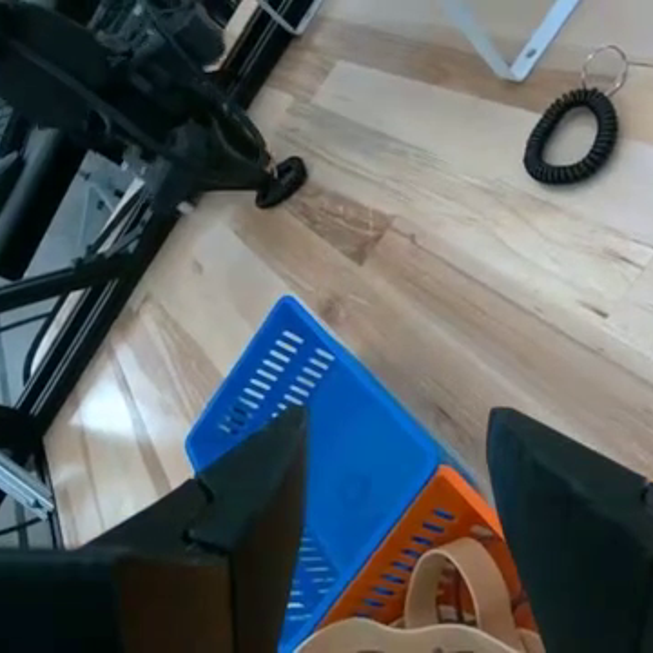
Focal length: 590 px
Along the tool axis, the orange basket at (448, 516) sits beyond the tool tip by 10.6 centimeters.
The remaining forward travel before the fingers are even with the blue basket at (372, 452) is 18.8 centimeters.
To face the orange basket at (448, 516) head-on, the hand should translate 3.2 centimeters to the right and 10.2 centimeters down.
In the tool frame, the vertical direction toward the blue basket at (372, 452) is down.
